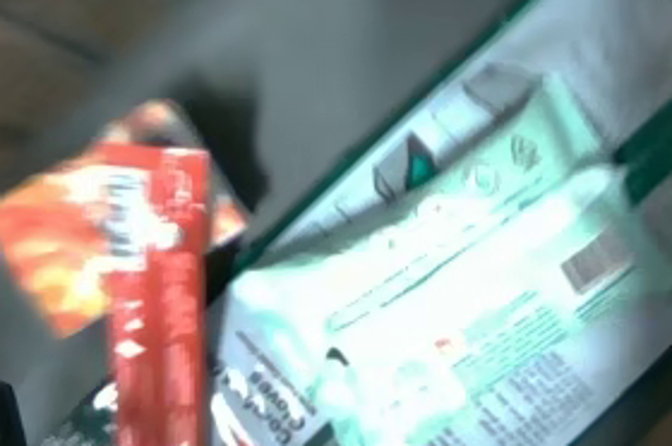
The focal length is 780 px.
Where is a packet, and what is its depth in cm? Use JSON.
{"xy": [152, 178], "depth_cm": 24.9}
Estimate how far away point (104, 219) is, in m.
0.26
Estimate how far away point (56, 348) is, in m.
0.29
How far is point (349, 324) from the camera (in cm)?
27.0
